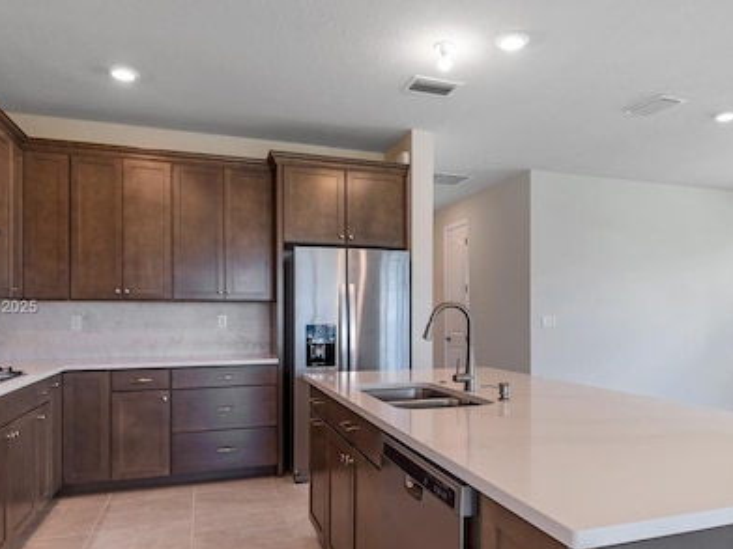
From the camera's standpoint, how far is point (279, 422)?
404 centimetres

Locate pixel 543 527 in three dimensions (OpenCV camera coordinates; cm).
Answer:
(31, 44, 91)

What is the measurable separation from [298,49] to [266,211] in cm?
150

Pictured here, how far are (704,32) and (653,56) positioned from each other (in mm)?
301

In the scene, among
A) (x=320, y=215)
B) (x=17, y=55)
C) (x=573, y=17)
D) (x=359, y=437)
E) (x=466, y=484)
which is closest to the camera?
(x=466, y=484)

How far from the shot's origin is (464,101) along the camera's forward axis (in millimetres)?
3790

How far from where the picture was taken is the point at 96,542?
2.92m

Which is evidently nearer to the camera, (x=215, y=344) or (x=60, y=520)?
(x=60, y=520)

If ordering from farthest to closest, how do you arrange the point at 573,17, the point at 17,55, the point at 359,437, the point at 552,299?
the point at 552,299 > the point at 17,55 > the point at 573,17 > the point at 359,437

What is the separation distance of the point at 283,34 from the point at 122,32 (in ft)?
2.67

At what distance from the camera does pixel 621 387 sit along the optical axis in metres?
5.74

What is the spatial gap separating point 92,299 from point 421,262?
2.44 m

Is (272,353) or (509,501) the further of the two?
(272,353)

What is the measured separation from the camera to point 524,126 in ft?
14.0

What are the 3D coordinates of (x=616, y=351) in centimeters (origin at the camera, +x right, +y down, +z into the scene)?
(272, 85, 575)

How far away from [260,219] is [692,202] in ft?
16.2

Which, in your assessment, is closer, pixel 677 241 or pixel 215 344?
pixel 215 344

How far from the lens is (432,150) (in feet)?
15.0

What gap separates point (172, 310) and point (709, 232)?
586 cm

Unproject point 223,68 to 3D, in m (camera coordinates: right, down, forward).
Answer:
(-0.83, -1.20, 3.33)

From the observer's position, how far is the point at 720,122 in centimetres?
407

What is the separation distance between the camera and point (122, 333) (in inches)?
169

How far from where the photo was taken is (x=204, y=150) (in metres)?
4.53
